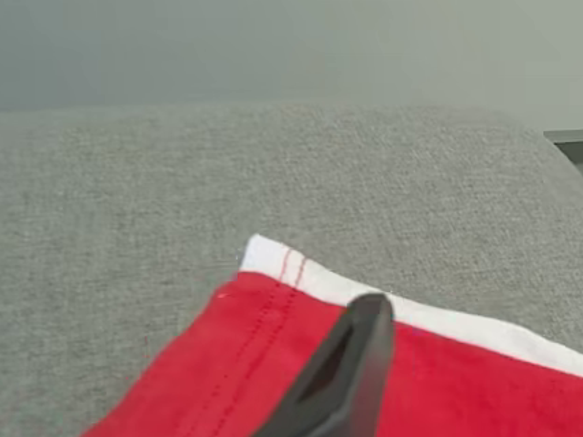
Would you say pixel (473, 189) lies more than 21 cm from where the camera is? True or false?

true

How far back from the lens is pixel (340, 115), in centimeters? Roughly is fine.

Around 32 cm.

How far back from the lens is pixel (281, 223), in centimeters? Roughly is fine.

Around 27 cm.

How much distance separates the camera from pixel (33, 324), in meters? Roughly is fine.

Maybe 0.23 m.

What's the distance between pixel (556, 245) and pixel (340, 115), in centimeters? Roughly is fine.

About 11 cm apart.

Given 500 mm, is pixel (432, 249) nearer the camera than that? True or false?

true

